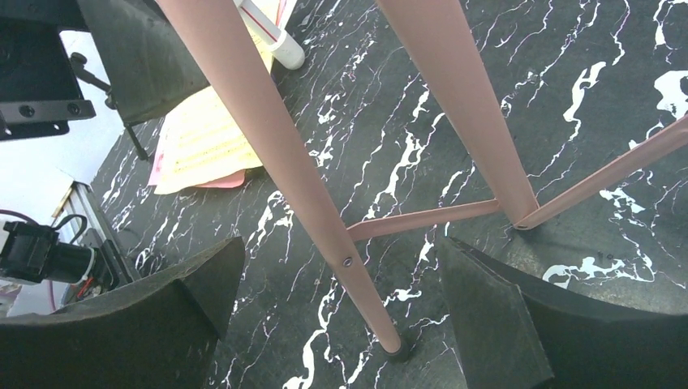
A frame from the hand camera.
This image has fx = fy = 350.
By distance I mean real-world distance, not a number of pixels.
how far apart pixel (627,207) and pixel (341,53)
0.343 meters or so.
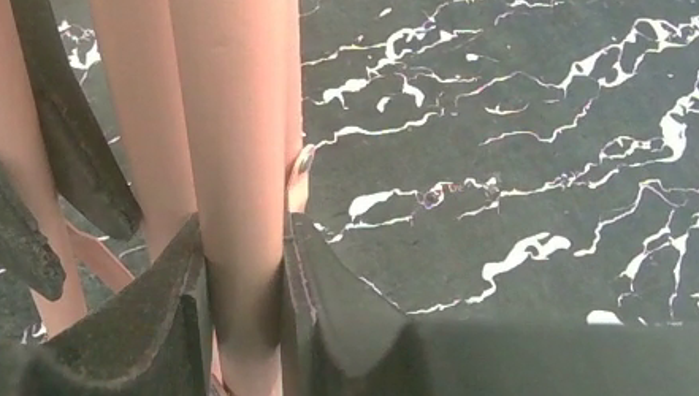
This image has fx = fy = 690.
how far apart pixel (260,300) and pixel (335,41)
0.308 meters or so.
